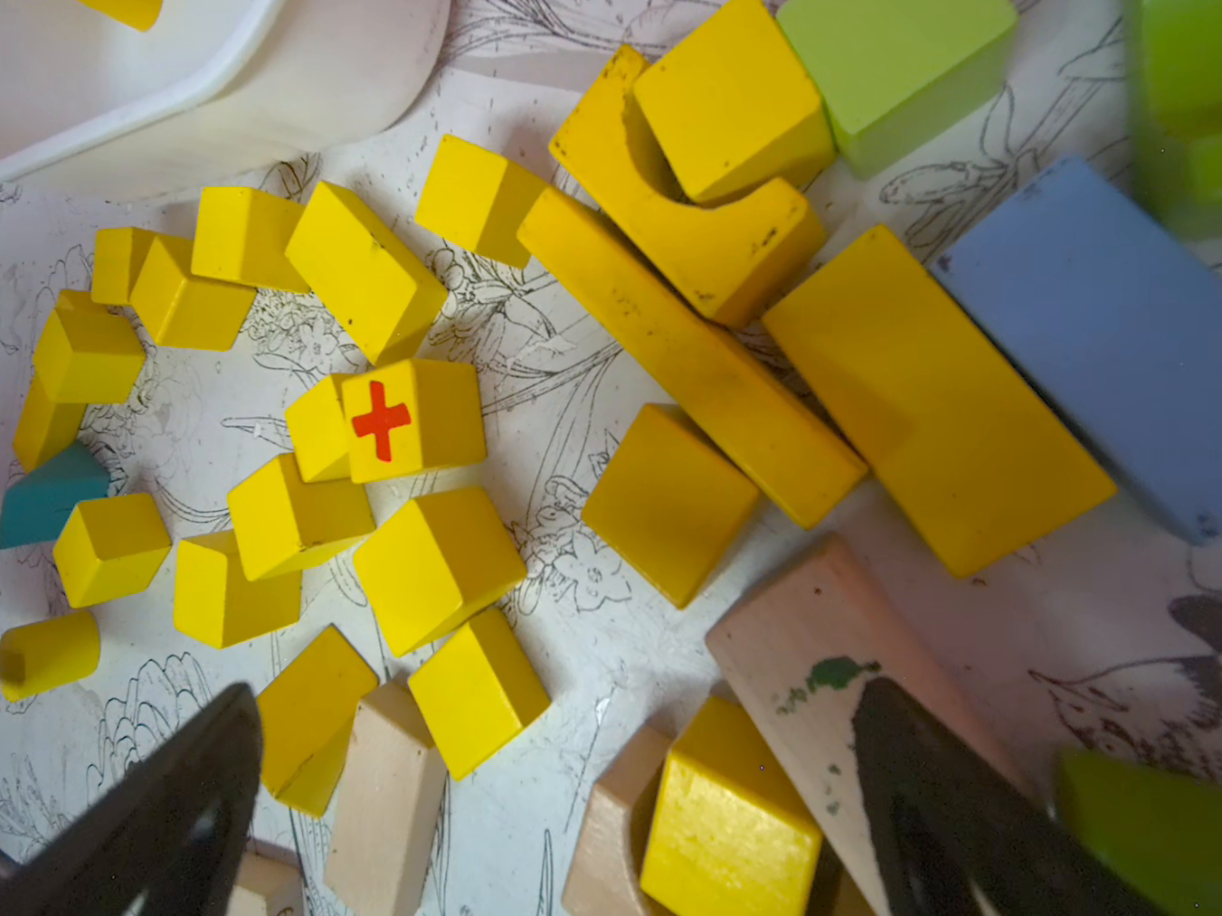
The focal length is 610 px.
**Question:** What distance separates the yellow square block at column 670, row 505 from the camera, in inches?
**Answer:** It's about 5.1 in away.

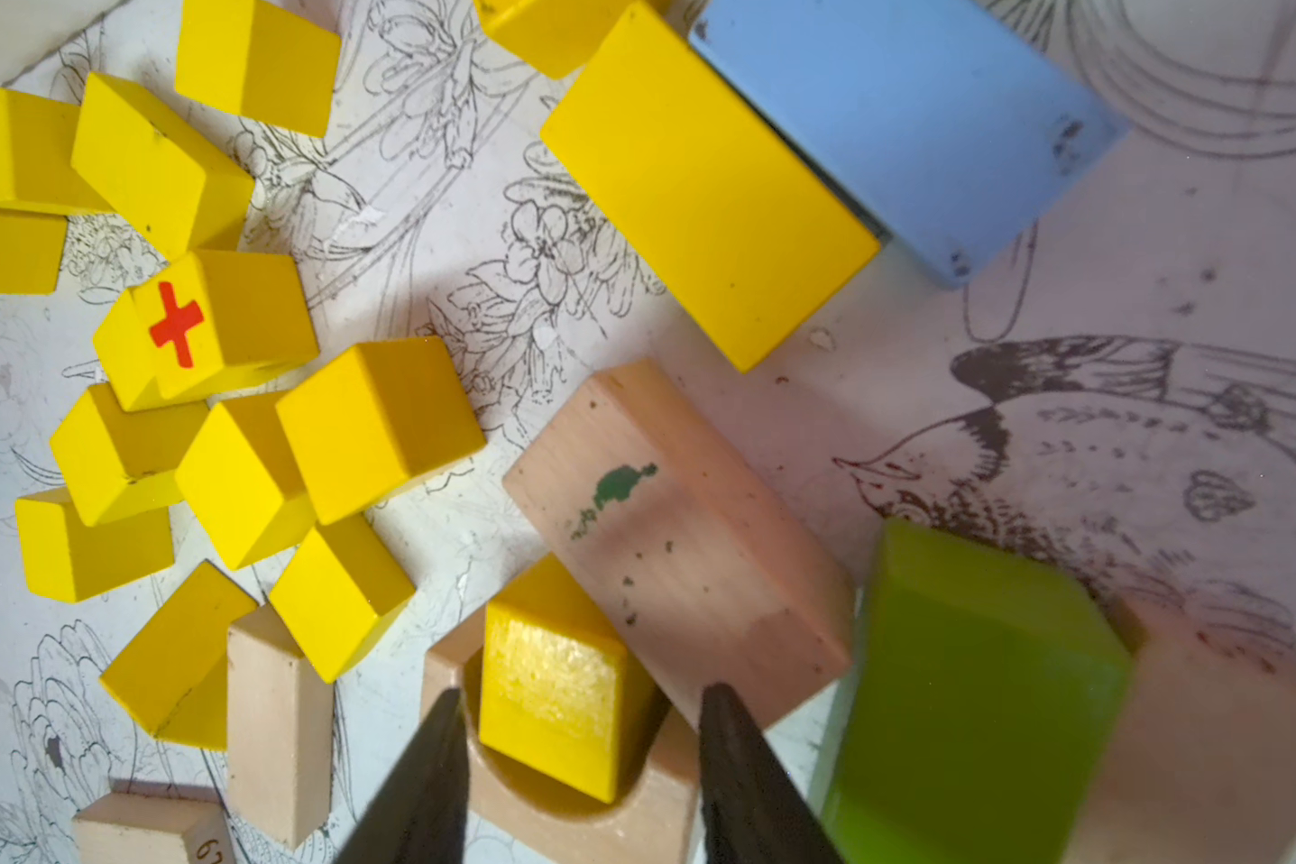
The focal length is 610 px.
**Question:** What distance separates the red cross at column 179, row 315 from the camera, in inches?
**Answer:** It's about 6.0 in away.

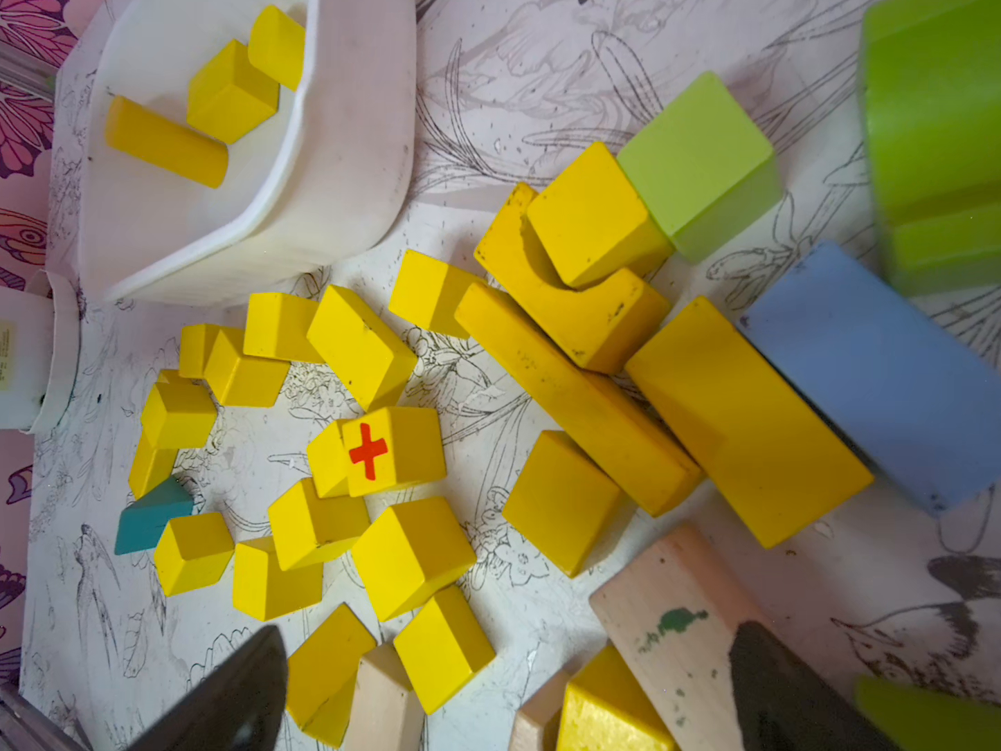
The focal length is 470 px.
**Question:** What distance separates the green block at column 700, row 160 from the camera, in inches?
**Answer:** It's about 4.8 in away.

